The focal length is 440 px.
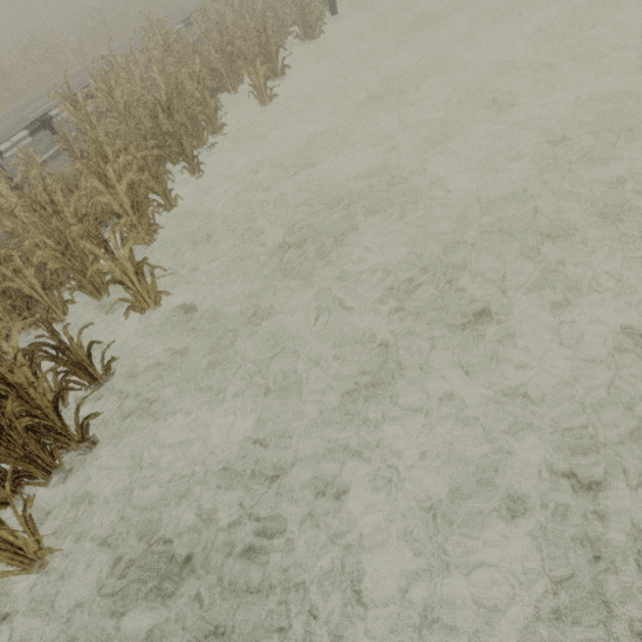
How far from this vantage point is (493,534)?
11.4 ft

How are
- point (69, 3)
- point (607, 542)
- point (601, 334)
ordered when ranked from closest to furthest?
point (607, 542), point (601, 334), point (69, 3)

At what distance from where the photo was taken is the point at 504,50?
33.2ft

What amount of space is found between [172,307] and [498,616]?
5259 millimetres

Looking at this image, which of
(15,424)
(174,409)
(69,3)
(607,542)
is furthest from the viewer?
(69,3)

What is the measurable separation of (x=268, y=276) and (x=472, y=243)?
2.90m

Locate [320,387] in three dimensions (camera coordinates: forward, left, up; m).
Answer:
(4.83, 0.00, -0.70)

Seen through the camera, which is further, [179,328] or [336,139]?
[336,139]

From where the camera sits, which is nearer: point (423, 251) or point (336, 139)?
point (423, 251)

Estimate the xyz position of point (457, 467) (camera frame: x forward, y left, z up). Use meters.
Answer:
(3.87, -1.19, -1.25)

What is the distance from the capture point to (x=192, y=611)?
145 inches

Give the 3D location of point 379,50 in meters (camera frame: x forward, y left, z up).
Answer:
(12.66, -1.77, 8.23)

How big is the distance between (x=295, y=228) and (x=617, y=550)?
5621mm

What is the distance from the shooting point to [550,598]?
312 cm

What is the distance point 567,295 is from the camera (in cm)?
478

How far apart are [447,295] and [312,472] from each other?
2.57 meters

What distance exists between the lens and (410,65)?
11.1 meters

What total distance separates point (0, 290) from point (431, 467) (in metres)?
5.65

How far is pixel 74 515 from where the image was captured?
457 cm

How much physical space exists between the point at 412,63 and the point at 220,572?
12.0 meters

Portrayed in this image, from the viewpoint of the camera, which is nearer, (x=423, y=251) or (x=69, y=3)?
(x=423, y=251)

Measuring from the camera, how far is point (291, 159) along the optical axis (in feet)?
29.3

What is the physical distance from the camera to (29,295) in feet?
20.1
